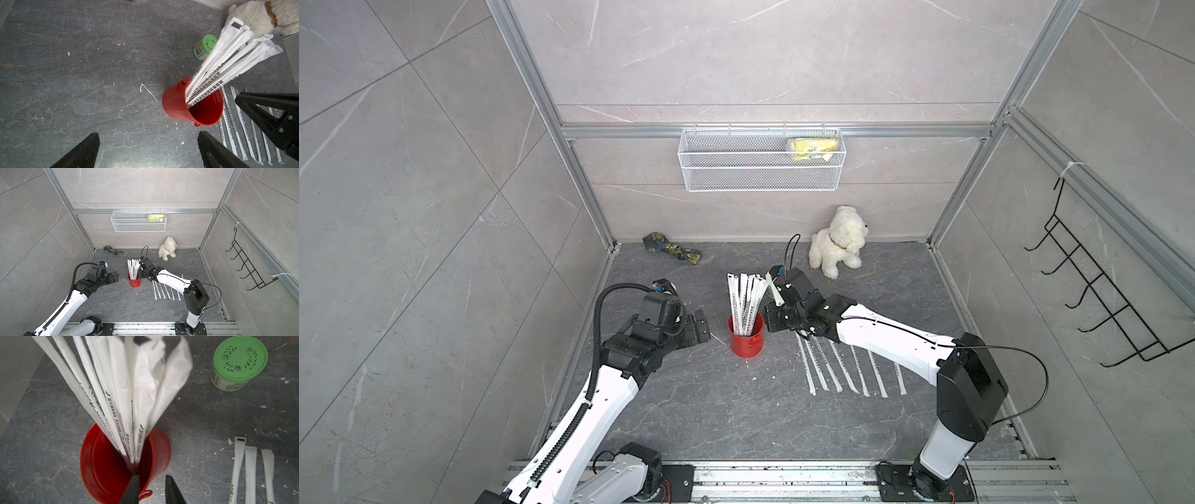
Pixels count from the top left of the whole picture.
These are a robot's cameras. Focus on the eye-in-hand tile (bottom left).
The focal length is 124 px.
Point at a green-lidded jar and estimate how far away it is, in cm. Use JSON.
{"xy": [240, 357], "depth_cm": 18.3}
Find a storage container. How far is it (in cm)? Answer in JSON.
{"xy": [97, 472], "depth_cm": 15.9}
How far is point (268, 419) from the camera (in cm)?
19.7
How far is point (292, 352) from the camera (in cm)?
20.8
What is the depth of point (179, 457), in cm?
22.3
